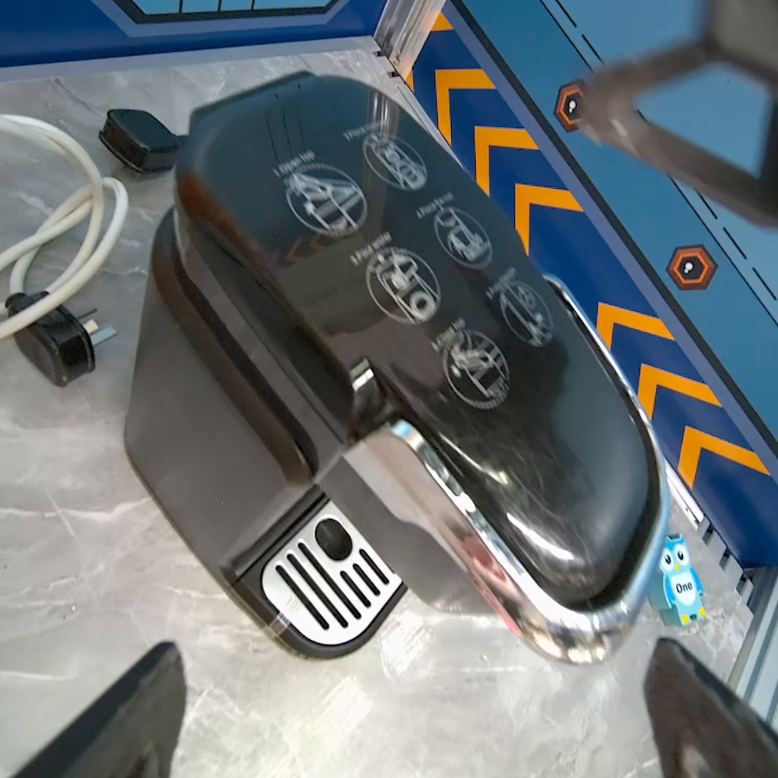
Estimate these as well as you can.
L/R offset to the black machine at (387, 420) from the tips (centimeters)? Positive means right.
-0.9

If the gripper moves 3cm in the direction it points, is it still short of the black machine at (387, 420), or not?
Yes.

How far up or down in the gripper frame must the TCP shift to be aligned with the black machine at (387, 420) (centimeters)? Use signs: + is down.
-1.2

